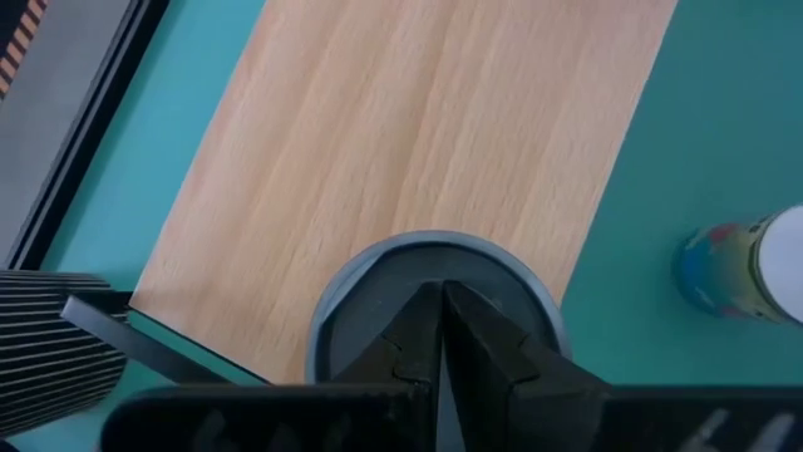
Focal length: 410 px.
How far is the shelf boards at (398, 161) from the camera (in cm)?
19.7
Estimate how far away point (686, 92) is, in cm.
30.3
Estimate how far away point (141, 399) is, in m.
0.035
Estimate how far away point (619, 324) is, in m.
0.294
